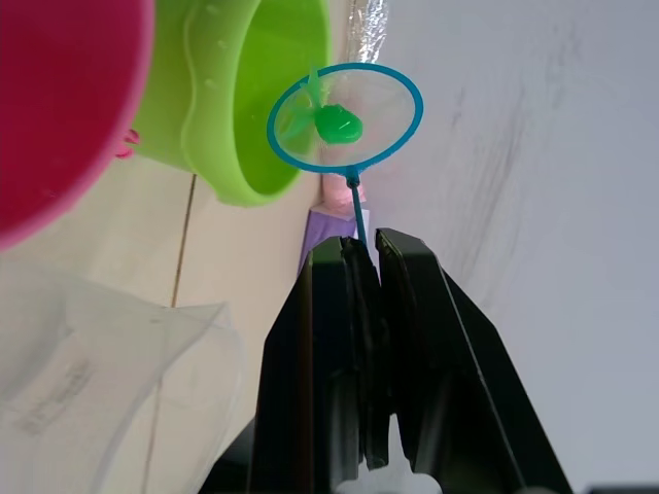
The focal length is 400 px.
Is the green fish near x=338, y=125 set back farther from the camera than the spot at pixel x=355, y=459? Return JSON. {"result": true}
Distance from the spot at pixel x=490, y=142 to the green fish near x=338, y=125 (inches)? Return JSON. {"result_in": 20.3}
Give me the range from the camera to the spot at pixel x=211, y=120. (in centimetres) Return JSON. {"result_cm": 16.1}
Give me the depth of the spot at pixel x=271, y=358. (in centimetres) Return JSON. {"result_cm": 6.4}
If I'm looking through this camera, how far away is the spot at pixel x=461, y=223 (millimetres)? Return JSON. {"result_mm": 649}
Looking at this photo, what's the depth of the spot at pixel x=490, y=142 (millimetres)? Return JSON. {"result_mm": 620}
